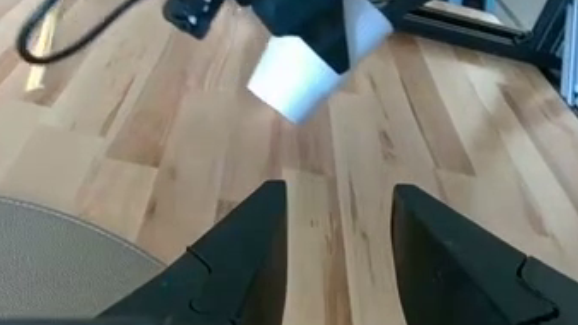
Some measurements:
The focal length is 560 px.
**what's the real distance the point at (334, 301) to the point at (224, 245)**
0.281 meters

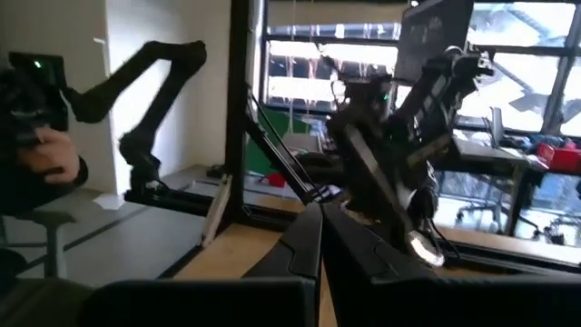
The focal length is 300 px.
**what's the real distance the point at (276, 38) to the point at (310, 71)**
0.557 meters

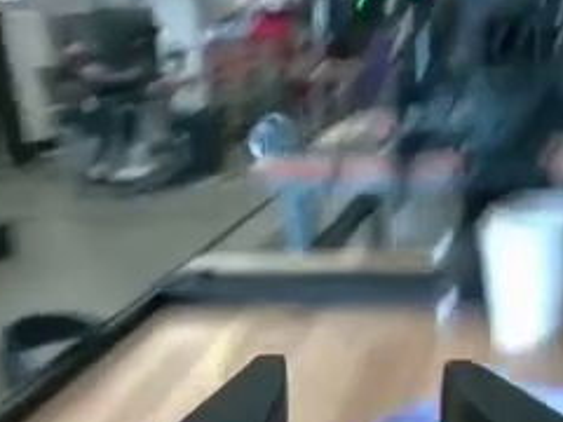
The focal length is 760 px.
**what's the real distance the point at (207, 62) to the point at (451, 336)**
4.769 meters

